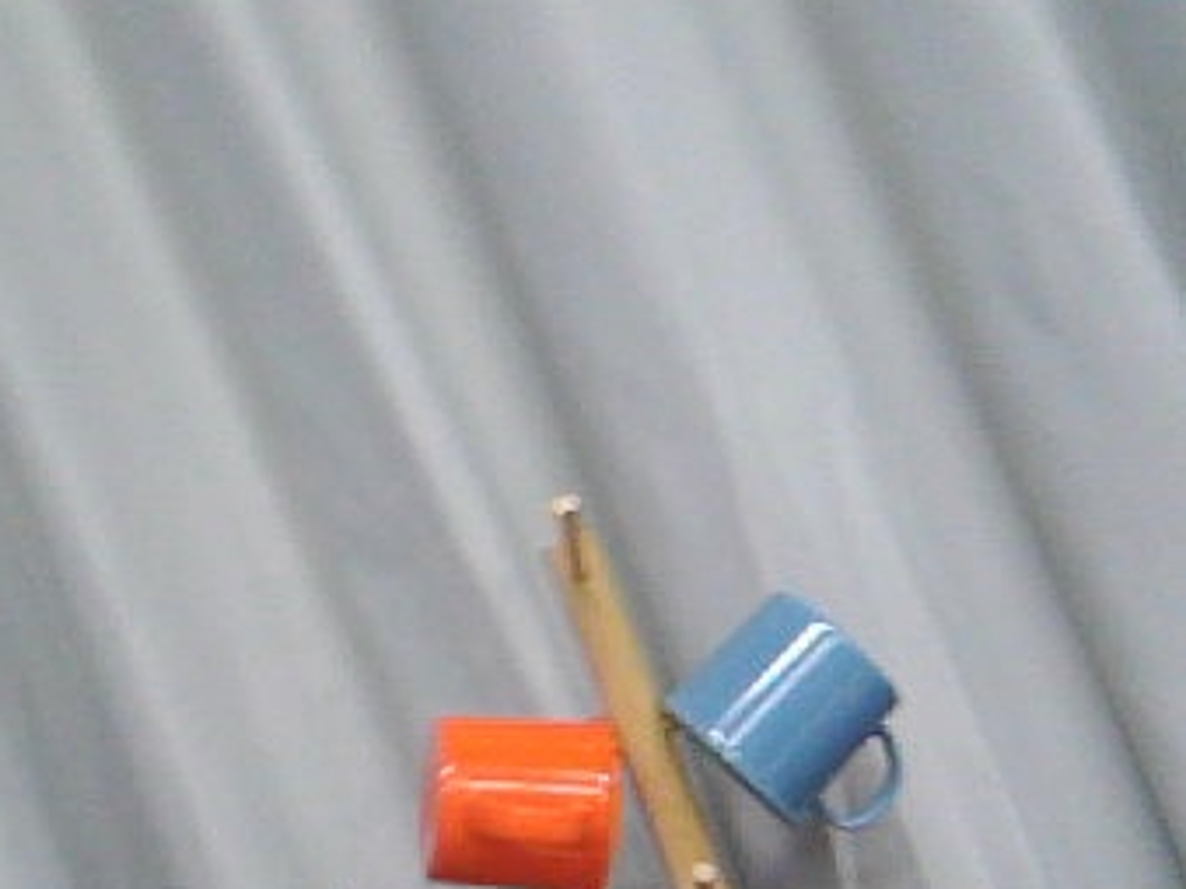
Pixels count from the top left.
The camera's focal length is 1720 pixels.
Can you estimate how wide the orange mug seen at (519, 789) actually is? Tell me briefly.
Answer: For the orange mug seen at (519, 789), the width is 77 mm.
